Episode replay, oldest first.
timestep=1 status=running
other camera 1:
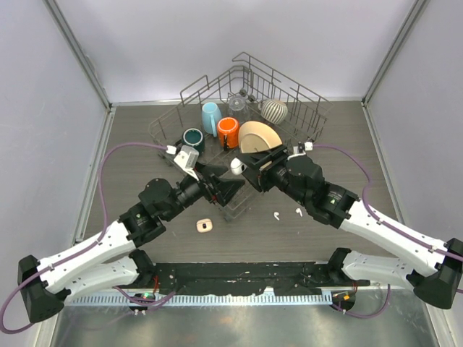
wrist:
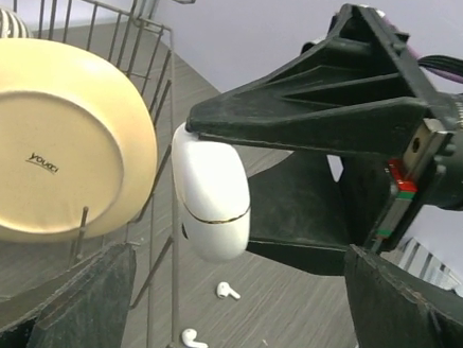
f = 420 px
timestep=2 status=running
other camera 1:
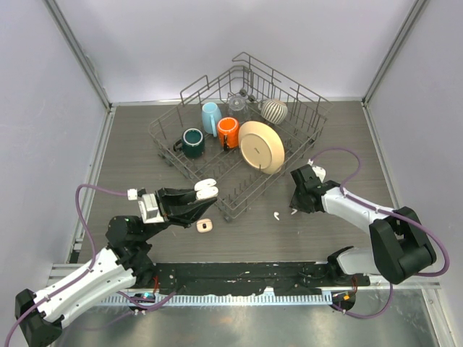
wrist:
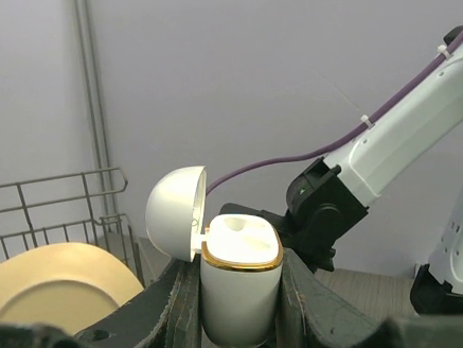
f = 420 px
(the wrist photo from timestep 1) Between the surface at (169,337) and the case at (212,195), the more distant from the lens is the surface at (169,337).
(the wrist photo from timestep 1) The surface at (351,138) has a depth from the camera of 148 millimetres.
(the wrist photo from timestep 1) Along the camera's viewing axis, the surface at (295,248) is 179 millimetres out.
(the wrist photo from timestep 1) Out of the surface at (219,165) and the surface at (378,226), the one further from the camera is the surface at (378,226).
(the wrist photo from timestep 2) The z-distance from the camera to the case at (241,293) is 106 millimetres.
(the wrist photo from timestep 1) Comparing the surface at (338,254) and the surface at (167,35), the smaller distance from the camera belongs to the surface at (338,254).
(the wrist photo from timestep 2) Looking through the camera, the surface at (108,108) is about 971 millimetres away.
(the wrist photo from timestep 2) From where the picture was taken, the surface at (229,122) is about 859 millimetres away.
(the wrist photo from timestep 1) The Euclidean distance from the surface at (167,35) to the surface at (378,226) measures 822 millimetres.
